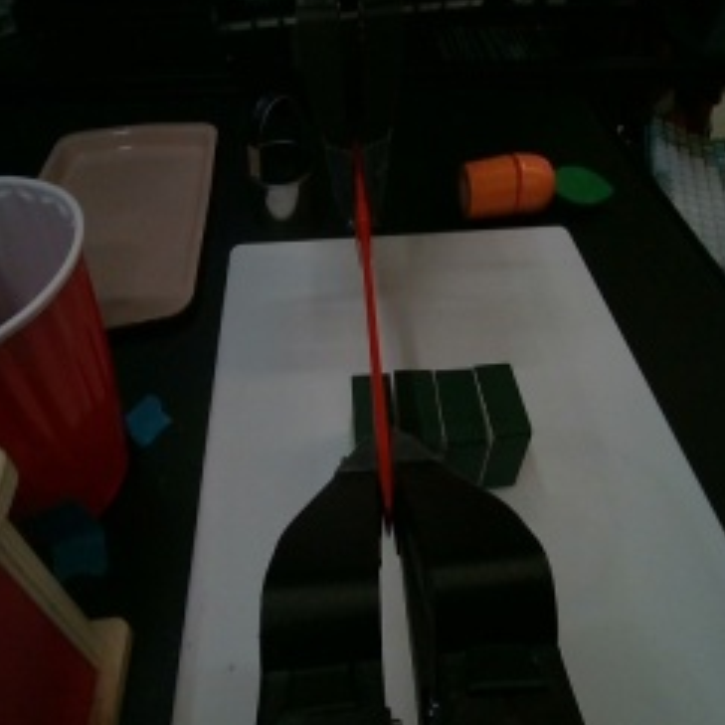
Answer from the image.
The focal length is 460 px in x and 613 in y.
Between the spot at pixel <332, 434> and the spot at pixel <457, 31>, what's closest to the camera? The spot at pixel <332, 434>.
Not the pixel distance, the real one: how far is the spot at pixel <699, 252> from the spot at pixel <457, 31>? 363 mm.
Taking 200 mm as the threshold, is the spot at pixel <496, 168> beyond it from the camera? Yep.
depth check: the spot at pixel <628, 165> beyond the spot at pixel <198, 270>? Yep.
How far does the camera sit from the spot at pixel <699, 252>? 354 mm.
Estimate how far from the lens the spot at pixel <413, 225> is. 377 mm.
